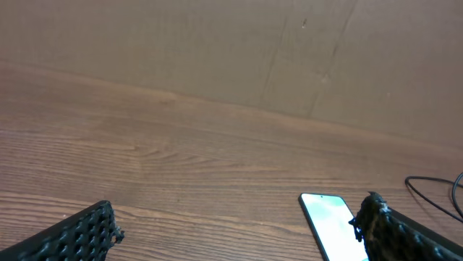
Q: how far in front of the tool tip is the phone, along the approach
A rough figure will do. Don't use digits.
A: Nineteen centimetres.
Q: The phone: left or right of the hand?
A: Right.
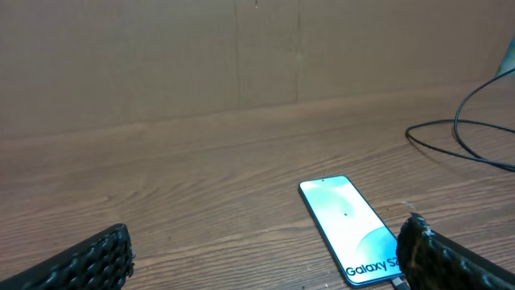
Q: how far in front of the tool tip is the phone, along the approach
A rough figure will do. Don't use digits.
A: Fourteen centimetres.
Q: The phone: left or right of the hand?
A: Right.
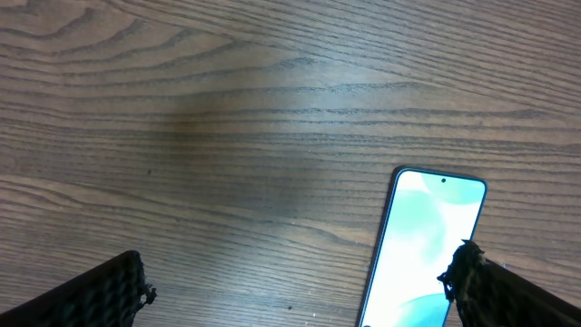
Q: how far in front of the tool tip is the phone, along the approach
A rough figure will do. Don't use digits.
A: Twelve centimetres.
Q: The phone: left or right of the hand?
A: Right.
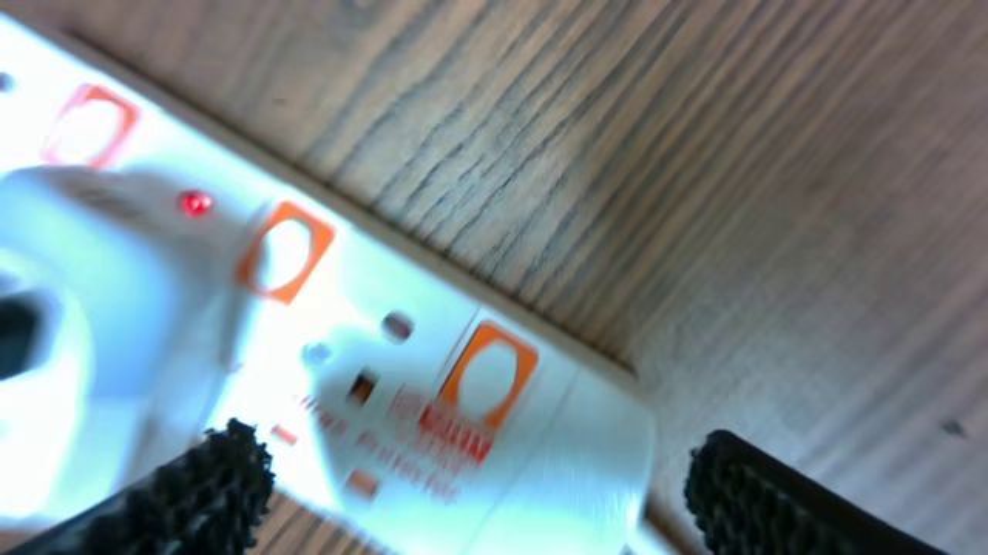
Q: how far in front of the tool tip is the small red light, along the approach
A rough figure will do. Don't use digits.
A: Four centimetres.
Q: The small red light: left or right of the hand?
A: Left.
